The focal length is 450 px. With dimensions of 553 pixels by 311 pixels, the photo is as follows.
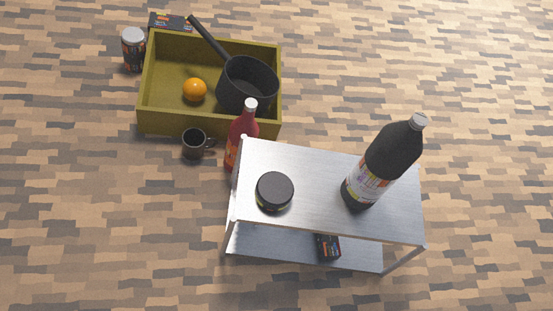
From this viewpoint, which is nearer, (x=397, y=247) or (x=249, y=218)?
(x=249, y=218)

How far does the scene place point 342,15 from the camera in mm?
1720

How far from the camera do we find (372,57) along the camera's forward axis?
64.62 inches

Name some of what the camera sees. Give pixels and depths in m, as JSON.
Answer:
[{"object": "can", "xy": [274, 190], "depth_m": 0.966}, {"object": "pot", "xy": [242, 76], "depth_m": 1.381}, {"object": "bottle", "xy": [239, 128], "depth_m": 1.118}, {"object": "jar", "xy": [133, 49], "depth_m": 1.298}]

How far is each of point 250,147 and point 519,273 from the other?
902mm

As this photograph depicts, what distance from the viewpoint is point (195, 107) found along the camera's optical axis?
1.38 metres

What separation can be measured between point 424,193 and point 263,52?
2.212 feet

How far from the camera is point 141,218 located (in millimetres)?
1178

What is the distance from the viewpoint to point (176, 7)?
5.150ft

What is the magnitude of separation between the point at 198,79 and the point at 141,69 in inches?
7.59

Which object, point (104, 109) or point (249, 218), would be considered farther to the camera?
point (104, 109)

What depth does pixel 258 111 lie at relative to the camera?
1.29m

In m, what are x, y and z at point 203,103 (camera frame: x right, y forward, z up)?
(-0.227, 1.391, 0.162)

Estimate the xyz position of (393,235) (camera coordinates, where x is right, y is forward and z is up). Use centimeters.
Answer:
(26.4, 101.0, -18.0)

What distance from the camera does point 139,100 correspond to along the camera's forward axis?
1212mm

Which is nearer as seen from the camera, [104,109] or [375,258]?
[375,258]

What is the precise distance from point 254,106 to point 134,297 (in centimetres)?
54.3

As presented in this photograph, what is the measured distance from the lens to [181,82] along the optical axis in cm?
141.4
